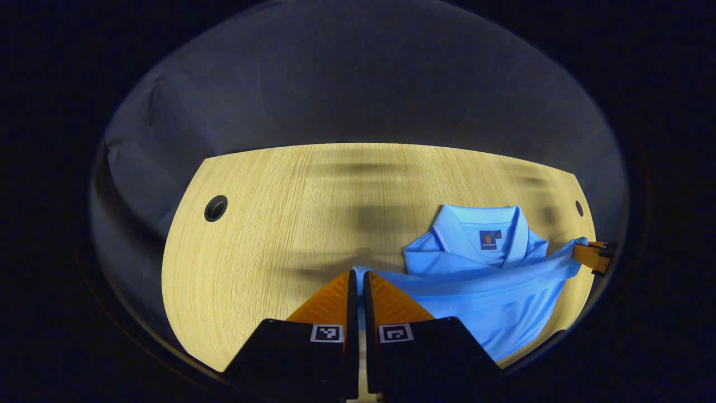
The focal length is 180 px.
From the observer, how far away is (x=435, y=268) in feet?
0.60

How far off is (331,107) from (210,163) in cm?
33.8

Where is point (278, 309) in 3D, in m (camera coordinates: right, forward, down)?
(-0.098, 0.168, 0.145)

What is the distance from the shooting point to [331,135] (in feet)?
0.92

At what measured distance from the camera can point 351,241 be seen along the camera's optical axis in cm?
21.6

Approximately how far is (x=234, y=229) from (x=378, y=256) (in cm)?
21.8

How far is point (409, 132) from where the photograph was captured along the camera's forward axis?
273 millimetres

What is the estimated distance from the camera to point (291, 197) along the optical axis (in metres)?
0.25

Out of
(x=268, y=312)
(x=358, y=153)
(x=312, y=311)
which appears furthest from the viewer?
(x=358, y=153)

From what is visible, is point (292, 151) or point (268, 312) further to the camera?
point (292, 151)

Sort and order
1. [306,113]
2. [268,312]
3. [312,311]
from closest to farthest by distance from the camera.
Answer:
1. [312,311]
2. [268,312]
3. [306,113]

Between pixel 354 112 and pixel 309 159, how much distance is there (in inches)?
4.70

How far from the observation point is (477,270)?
17.5 centimetres

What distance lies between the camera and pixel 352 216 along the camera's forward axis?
0.768 ft

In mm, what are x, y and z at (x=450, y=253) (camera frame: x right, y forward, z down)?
(113, 191, 67)

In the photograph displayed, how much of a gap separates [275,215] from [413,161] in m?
0.24

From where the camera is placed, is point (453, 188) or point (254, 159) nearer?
point (453, 188)

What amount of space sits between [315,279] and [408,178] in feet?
0.68

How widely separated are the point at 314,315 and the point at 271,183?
251 millimetres

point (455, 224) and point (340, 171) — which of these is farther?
point (340, 171)

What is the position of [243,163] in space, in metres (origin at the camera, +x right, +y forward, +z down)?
(-0.233, 0.300, -0.096)

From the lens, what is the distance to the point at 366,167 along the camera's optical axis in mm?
279

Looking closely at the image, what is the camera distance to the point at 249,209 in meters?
0.24
